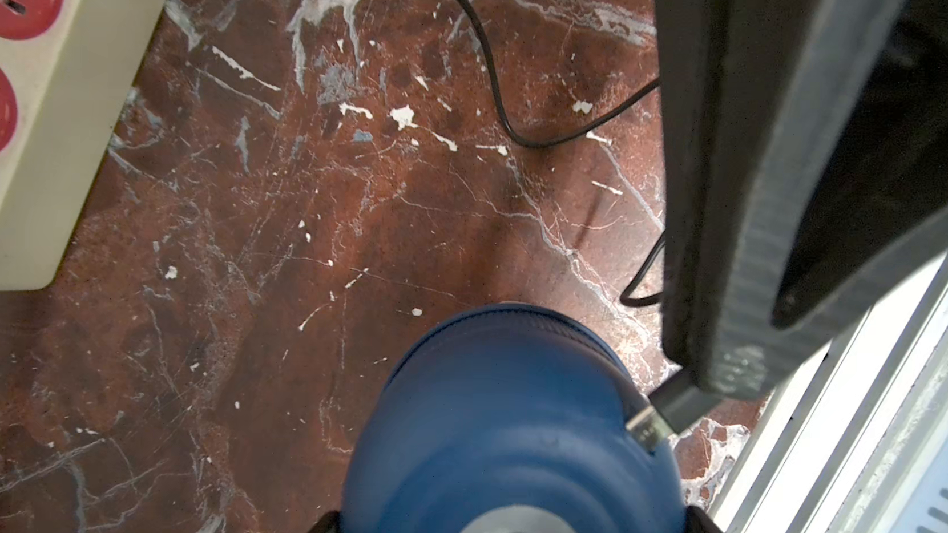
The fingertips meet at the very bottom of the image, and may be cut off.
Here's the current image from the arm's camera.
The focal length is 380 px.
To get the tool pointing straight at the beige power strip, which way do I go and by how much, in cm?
16.6 centimetres left, 9.9 centimetres up.

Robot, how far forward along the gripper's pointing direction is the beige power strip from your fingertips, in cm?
10.7 centimetres.

